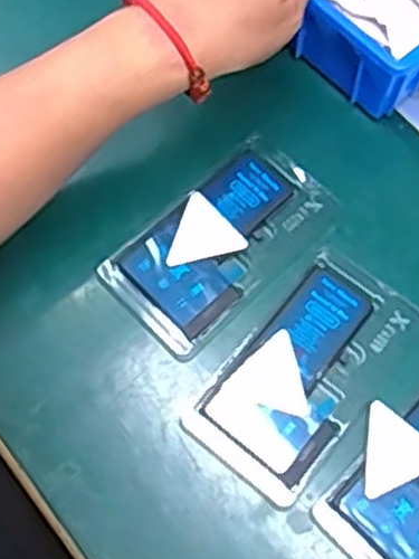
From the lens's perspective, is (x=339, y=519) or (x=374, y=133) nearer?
(x=339, y=519)

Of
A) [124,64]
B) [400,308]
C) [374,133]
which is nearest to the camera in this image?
[124,64]

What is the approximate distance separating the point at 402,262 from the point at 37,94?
213 mm

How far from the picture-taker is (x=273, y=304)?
1.424 ft

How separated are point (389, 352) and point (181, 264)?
123 millimetres

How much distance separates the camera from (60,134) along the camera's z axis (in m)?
0.386

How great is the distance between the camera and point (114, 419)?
42.3 centimetres

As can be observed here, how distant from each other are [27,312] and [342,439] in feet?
0.603

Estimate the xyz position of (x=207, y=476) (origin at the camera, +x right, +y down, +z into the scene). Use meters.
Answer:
(-0.001, 0.099, 0.411)

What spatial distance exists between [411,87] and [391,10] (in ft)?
0.160

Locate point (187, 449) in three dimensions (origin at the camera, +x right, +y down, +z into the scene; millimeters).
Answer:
(-11, 86, 415)

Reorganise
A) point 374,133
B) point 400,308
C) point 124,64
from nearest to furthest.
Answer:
point 124,64, point 400,308, point 374,133

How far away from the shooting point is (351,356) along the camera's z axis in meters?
0.423

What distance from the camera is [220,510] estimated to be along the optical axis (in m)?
0.406

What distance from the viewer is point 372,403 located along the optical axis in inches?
16.18

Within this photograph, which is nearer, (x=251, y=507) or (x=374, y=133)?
(x=251, y=507)

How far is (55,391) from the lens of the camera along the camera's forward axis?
0.430 meters

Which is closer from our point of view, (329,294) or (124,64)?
(124,64)

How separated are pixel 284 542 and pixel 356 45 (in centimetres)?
26.4

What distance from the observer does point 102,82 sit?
1.251 ft

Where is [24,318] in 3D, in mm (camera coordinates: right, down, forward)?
(-101, 21, 448)

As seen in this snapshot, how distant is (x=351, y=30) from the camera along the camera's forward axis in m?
0.430

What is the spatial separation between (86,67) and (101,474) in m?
0.202
